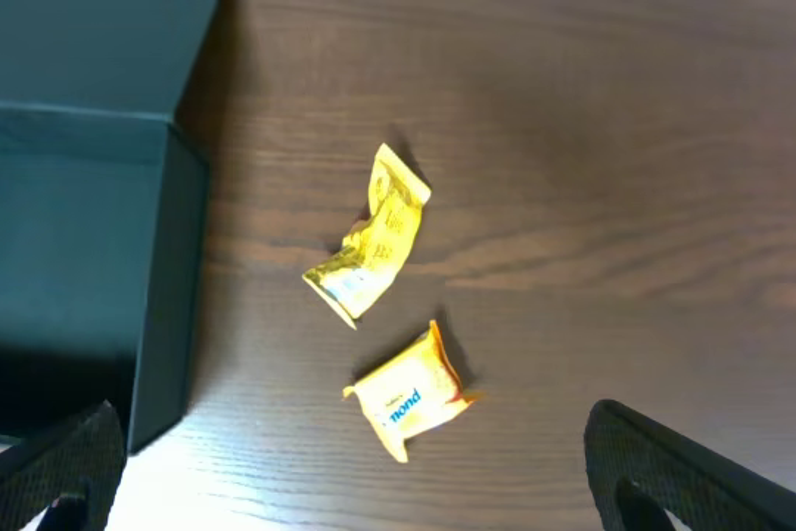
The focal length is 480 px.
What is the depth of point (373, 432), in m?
0.327
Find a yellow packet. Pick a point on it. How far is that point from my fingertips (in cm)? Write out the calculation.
Where the fingertips would meet: pixel (345, 439), depth ≈ 9.5 cm
Yellow packet: pixel (353, 279), depth ≈ 29.8 cm
Ahead = object depth − fingertip depth = 29.8 − 9.5 = 20.3 cm
Right of the fingertips ≈ 0.4 cm
Down from the fingertips ≈ -2.5 cm
Distance = √(ahead² + right² + down²) = √(20.3² + 0.4² + (-2.5)²) = 20.5 cm
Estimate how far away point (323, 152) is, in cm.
34.2
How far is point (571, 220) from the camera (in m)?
0.341
